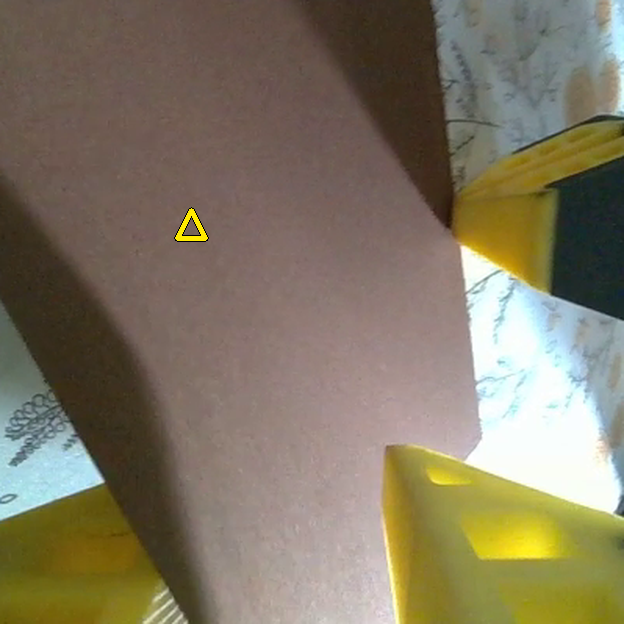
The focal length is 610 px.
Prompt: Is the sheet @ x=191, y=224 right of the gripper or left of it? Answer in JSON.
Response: {"value": "left"}

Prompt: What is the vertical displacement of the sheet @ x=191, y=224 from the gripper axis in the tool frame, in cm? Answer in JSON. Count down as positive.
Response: {"down_cm": -1.8}

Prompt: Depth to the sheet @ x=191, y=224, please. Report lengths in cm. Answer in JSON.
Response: {"value_cm": 13.9}

